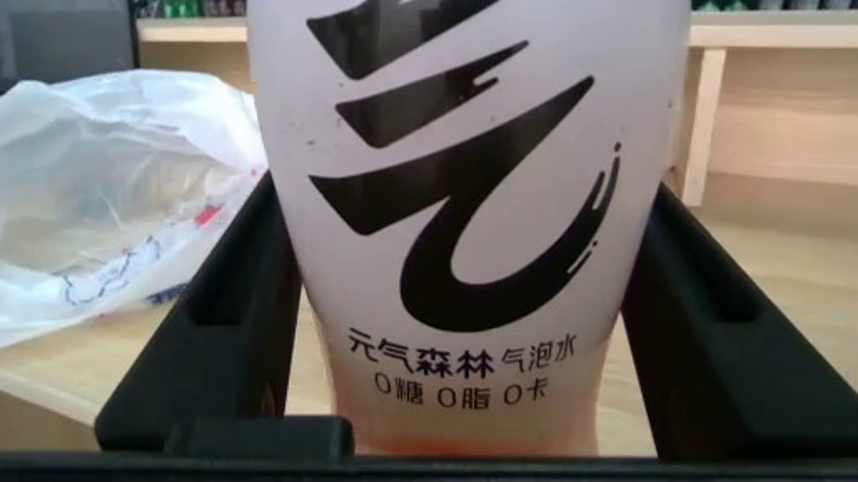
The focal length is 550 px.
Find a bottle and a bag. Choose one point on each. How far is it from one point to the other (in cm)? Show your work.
Bottle: pixel (468, 175), depth: about 7.1 cm
Bag: pixel (62, 200), depth: about 56.8 cm
Difference across the image: about 37.3 cm
Depth difference = 56.8 - 7.1 = 49.7 cm
Distance = sqrt(difference across the image^2 + depth difference^2) = sqrt(37.3^2 + 49.7^2) = 62.1 cm
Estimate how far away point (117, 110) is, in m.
0.542
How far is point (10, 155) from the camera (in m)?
0.528
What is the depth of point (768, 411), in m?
0.065
